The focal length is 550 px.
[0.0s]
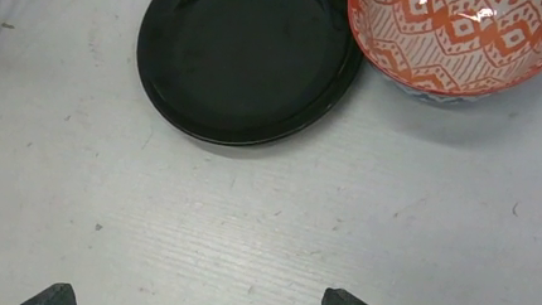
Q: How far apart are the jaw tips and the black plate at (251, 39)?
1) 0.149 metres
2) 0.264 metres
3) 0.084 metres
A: 2
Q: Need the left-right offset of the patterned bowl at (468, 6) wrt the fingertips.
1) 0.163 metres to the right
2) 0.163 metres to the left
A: 1
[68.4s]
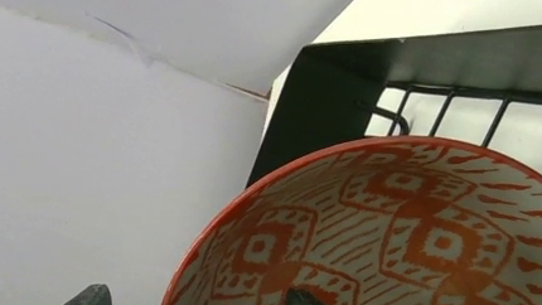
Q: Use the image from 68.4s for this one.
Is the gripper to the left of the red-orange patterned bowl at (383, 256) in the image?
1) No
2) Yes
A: 2
